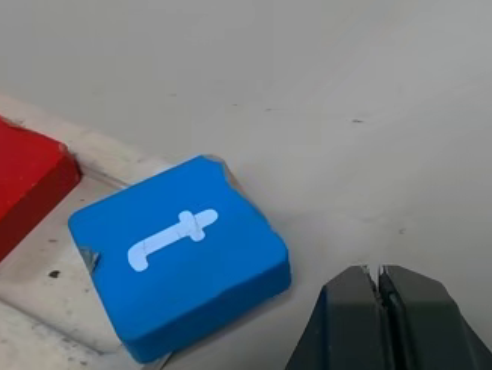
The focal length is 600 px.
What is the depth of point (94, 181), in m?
0.126
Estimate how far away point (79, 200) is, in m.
0.123
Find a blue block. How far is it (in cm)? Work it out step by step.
Location: (186, 255)
Edges: (98, 294), (264, 217)
Apparent span = √((264 − 98)² + (294 − 217)²) = 183 px
True span ≈ 3.1 cm
Distance from the camera = focal length × true span ÷ apparent span = 600 × 3.1 ÷ 183 = 10.2 cm
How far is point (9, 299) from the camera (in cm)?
11.4
